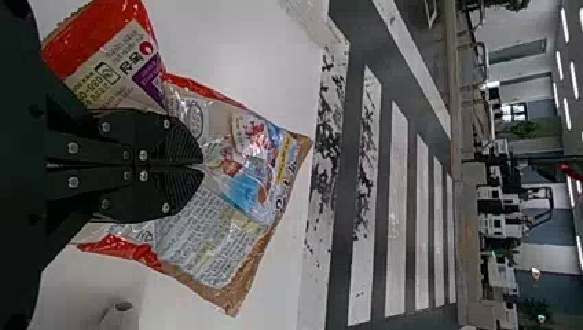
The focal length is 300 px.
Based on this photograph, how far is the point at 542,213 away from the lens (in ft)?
33.044

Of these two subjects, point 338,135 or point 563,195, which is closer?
point 338,135

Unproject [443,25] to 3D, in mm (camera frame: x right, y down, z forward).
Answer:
(3167, -2980, 6376)

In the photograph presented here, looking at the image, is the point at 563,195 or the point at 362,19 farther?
the point at 563,195

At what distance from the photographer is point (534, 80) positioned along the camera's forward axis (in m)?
10.531

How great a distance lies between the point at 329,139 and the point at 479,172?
496.1cm

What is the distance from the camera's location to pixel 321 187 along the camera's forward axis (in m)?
2.038

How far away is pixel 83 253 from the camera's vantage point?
0.296m

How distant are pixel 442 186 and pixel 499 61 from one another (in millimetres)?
8683

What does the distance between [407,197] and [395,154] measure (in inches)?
23.31

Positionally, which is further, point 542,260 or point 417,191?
point 542,260

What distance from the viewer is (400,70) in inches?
145.14

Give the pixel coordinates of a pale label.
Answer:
(103, 72)

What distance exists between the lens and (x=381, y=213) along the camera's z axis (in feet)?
9.323

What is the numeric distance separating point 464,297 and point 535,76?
30.489 ft

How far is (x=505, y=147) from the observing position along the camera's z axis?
7909 millimetres

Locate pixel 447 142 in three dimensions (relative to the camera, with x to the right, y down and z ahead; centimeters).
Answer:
(293.1, -41.5, 576.0)

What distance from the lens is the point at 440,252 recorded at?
4.557 meters
